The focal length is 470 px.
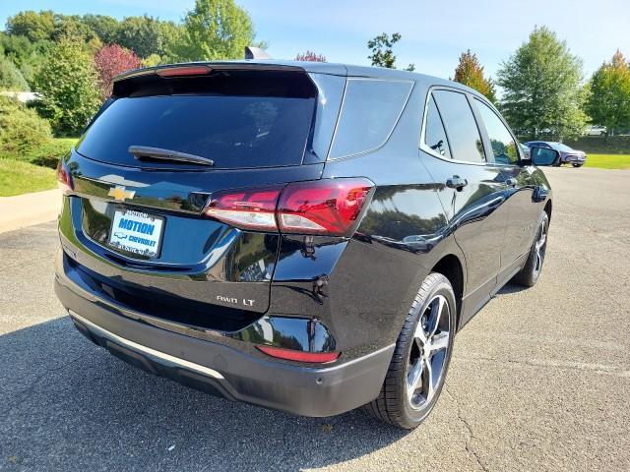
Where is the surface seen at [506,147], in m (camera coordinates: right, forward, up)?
(1.58, 3.91, 0.73)

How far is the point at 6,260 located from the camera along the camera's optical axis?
17.4ft

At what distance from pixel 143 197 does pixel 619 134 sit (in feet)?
206

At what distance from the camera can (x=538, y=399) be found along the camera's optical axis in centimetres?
283

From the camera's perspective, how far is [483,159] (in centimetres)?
327

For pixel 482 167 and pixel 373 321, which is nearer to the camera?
pixel 373 321

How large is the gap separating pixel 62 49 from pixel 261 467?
117 ft

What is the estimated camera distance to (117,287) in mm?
2141

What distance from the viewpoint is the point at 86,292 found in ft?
7.41

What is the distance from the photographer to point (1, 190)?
9.12m

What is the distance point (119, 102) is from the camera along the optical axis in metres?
2.56

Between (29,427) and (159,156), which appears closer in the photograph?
(159,156)

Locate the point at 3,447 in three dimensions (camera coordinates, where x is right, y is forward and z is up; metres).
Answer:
(-1.49, 2.26, -1.01)

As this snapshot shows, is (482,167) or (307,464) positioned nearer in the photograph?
(307,464)

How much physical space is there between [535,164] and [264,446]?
11.0 ft

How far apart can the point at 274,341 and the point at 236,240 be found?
41 cm

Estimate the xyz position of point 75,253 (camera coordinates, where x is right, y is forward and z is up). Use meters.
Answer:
(-1.20, 2.37, -0.09)

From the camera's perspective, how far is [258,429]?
97.0 inches

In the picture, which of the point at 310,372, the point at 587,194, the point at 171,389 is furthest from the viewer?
the point at 587,194

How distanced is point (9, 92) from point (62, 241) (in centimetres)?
1809

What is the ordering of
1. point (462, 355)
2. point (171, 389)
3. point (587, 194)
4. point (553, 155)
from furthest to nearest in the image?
point (587, 194)
point (553, 155)
point (462, 355)
point (171, 389)

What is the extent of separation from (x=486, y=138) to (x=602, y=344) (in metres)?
1.83

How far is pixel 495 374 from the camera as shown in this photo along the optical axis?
312cm
